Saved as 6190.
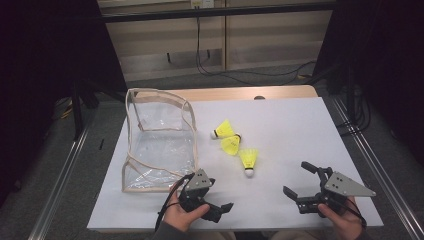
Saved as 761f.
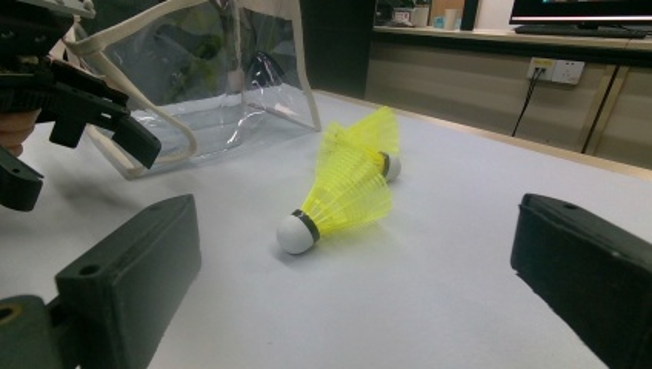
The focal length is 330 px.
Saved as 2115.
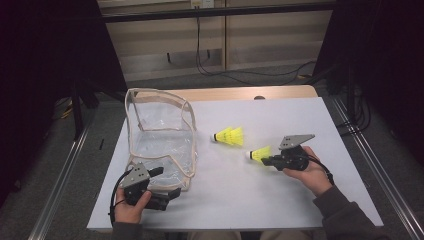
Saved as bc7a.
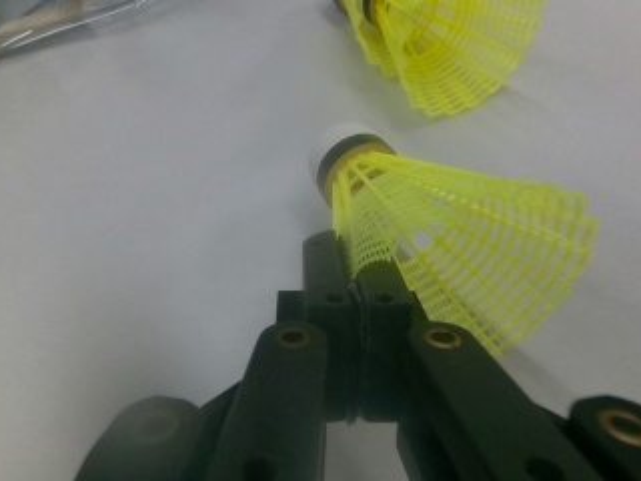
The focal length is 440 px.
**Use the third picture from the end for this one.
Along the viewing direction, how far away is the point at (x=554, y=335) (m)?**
0.175 m.

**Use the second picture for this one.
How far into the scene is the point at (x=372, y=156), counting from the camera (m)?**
0.317 m.

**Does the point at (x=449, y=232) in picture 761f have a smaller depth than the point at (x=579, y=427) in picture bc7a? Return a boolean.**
False

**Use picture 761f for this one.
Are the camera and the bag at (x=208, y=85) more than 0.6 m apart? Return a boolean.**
False

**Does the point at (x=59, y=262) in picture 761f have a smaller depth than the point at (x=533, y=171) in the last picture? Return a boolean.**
False

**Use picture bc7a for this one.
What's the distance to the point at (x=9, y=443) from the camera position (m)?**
0.122 m.

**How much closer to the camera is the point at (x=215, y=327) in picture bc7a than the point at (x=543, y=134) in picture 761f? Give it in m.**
1.276 m.

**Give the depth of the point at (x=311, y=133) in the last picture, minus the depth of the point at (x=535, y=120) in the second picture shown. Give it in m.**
-1.228 m.

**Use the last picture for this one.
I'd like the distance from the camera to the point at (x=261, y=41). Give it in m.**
0.226 m.

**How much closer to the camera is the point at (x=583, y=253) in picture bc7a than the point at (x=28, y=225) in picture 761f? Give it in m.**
0.121 m.

